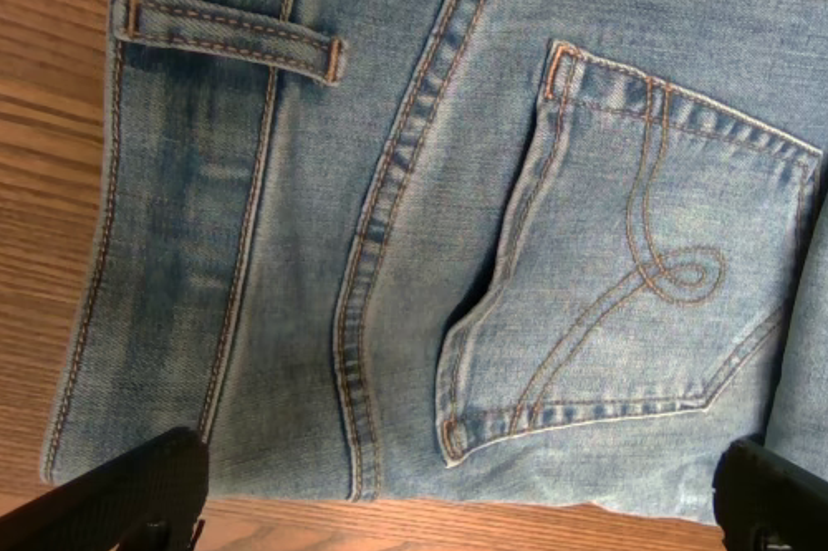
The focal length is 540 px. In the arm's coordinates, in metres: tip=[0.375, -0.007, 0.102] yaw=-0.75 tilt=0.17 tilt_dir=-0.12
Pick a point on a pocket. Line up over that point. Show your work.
Pocket: pixel (623, 316)
Where the gripper would land: (427, 282)
Error right in the image ≈ 0.076 m
Error up in the image ≈ -0.022 m
Image right, in the arm's axes = (cos(yaw), sin(yaw)) = (cos(-0.75), sin(-0.75)) = (0.732, -0.682)
Image up, in the arm's axes = (-sin(yaw), cos(yaw)) = (0.682, 0.732)
Move = error right × image right + error up × image up = 0.076 × (0.732, -0.682) + (-0.022) × (0.682, 0.732) = (0.041, -0.068) m
New position = tip + move = (0.375, -0.007) + (0.041, -0.068) = (0.416, -0.075) m
Length of the move = √(0.041² + (-0.068)²) = 0.079 m
Lined up already (within 0.02 m)? 0.079 ≥ 0.02, so no
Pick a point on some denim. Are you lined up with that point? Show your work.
Denim: pixel (469, 176)
Where the gripper would land: (427, 282)
Error right in the image ≈ 0.013 m
Error up in the image ≈ 0.035 m
Image right, in the arm's axes = (cos(yaw), sin(yaw)) = (cos(-0.75), sin(-0.75)) = (0.732, -0.682)
Image up, in the arm's axes = (-sin(yaw), cos(yaw)) = (0.682, 0.732)
Move = error right × image right + error up × image up = 0.013 × (0.732, -0.682) + 0.035 × (0.682, 0.732) = (0.033, 0.017) m
New position = tip + move = (0.375, -0.007) + (0.033, 0.017) = (0.408, 0.010) m
Length of the move = √(0.033² + 0.017²) = 0.037 m
Lined up (within 0.02 m)? 0.037 ≥ 0.02, so no
